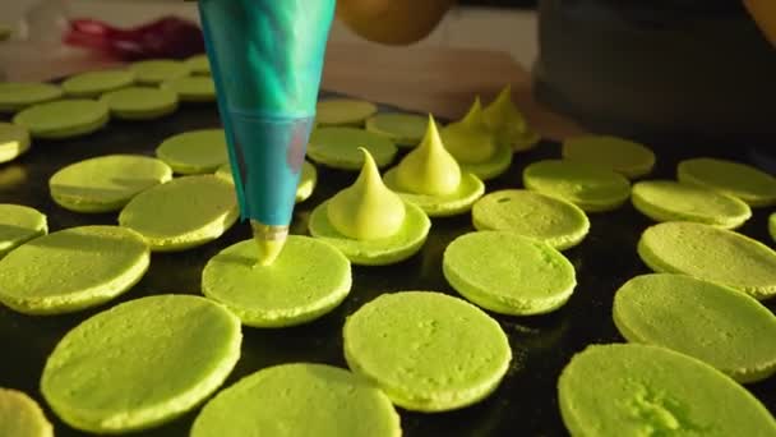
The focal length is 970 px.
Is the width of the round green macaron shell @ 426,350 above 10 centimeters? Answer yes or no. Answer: No.
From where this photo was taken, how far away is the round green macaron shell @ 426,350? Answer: Approximately 28.2 centimeters.
